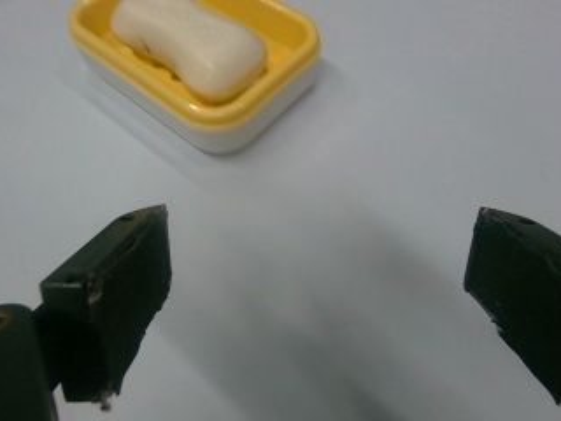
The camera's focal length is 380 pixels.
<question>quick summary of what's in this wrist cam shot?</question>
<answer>Two dark gripper jaws are open over a plain pale surface, with a white bar of soap in a yellow and white dish near the top left.</answer>
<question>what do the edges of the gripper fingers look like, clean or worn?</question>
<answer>Worn and chipped</answer>
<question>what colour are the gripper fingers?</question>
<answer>Black</answer>
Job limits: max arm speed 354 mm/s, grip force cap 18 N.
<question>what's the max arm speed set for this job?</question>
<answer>354 mm/s</answer>
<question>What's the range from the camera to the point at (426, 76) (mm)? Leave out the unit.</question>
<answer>246</answer>
